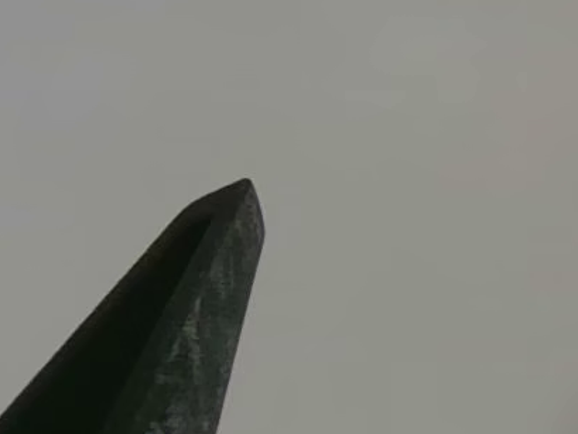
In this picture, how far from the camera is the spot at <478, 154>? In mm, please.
264 mm

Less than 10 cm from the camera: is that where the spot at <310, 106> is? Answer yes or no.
No

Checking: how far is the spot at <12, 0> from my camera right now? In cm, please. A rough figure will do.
40 cm

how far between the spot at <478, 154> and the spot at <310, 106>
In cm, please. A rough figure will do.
6 cm

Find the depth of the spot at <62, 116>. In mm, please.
328 mm

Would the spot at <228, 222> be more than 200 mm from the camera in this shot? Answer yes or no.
No

